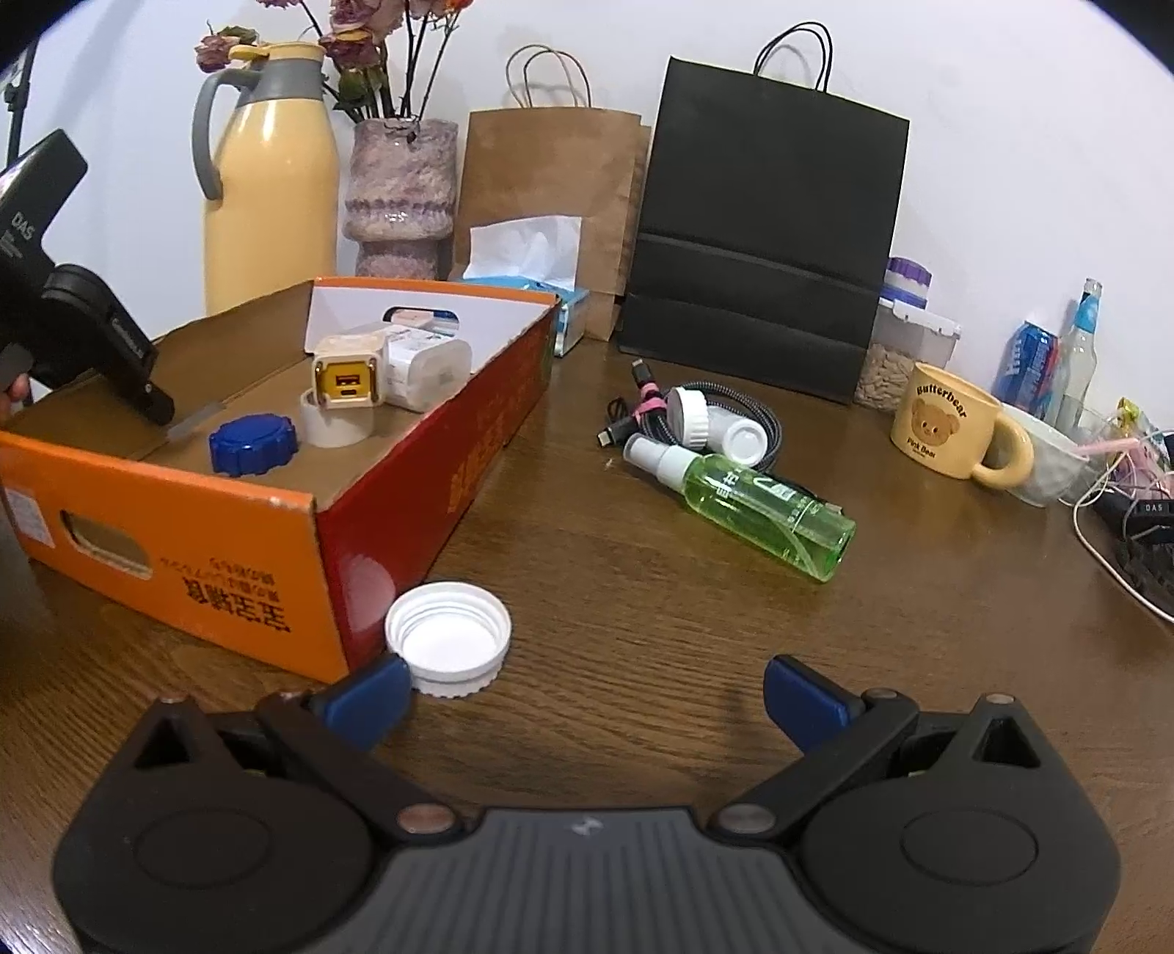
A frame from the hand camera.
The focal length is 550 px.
Query: If the gripper is at the image centre, which way, right or left, must it move in the image to reach the yellow mug?
Result: Right
Query: If this photo were rotated 180 degrees, which side would the orange cardboard box near (183, 536) be on, right or left?
Result: Right
Query: Horizontally in the camera view, the space between the green spray bottle near (744, 499) and the vase lies on which side of the vase, left or right?
Result: Right
Query: Suppose the image is cut down the middle and the two halves trade places. Would the part of the orange cardboard box near (183, 536) then sit in the right-hand half?
Result: Yes
Query: If the image is covered over from the bottom upward, is the vase hidden before the yellow mug?
Result: No
Query: Looking from the camera, where would a wedge on the green spray bottle near (744, 499) stop it from drifting sideways into the tissue pack, right or left?
Result: Left
